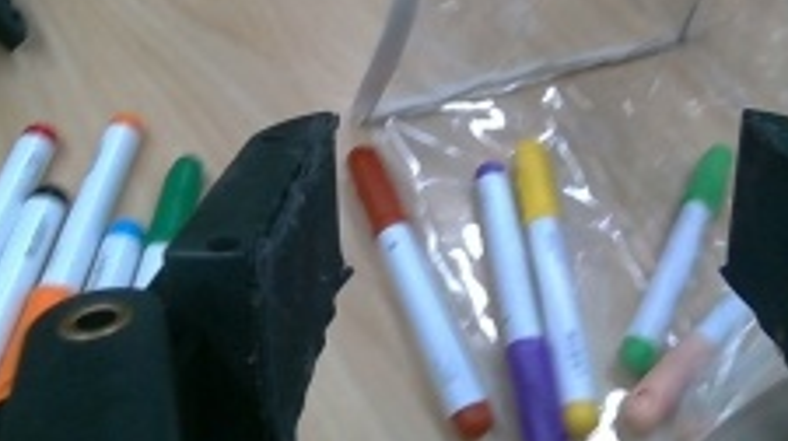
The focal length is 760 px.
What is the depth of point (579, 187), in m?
0.36
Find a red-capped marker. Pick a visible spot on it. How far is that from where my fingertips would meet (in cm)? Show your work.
Where the fingertips would meet: pixel (531, 157), depth: about 11.2 cm
Red-capped marker: pixel (443, 351), depth: about 28.6 cm
Ahead = object depth - fingertip depth = 28.6 - 11.2 = 17.4 cm
Right of the fingertips: about -2.0 cm
Down from the fingertips: about 8.3 cm
Straight-line distance = sqrt(ahead^2 + right^2 + down^2) = sqrt(17.4^2 + (-2.0)^2 + 8.3^2) = 19.4 cm
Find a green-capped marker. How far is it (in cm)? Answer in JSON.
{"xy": [639, 348], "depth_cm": 30.6}
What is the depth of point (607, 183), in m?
0.37
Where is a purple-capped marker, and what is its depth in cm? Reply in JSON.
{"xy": [527, 348], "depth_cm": 29.1}
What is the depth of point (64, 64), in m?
0.37
